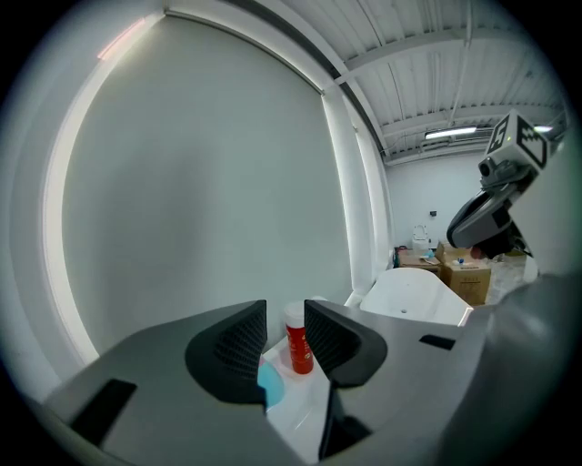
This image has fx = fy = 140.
Q: What is the depth value of the point at (379, 148)?
A: 261.1 cm
Q: In this picture, how far from the camera is the point at (258, 113)?
A: 51.5 cm
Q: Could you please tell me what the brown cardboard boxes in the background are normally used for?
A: Storing or shipping things
Q: Estimate the distance that separates the point at (362, 241) and the point at (412, 260).
A: 131.2 cm
Q: how far between the point at pixel (299, 348) and the point at (258, 113)
A: 89.0 cm
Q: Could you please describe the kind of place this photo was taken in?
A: It is an indoor space with white walls, a white ridged ceiling and bright strip lights.
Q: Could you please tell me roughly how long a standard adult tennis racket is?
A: About 69 cm (27 inches)
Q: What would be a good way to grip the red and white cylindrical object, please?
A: Close the fingers gently around its sides and keep it upright.
